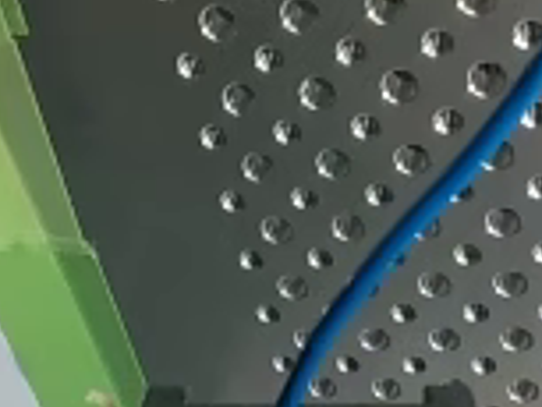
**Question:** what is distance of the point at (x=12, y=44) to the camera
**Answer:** 27.8 centimetres

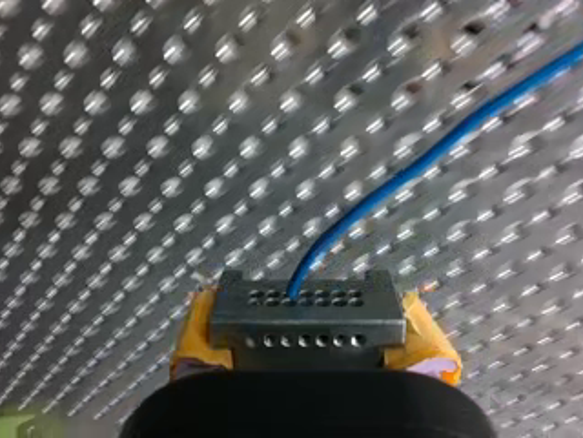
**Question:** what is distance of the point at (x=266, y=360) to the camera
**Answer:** 11.6 centimetres

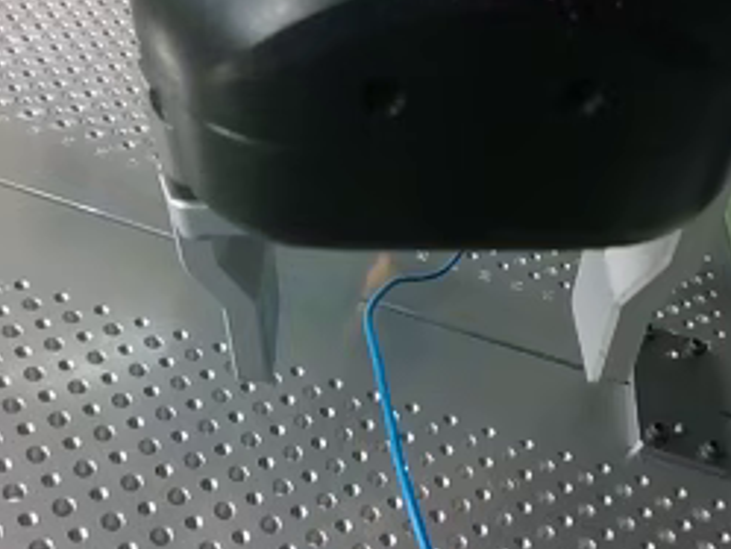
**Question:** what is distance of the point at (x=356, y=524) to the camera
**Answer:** 37.8 centimetres

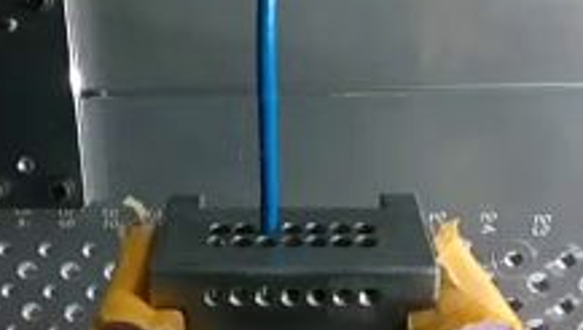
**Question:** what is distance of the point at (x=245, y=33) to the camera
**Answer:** 32.0 centimetres

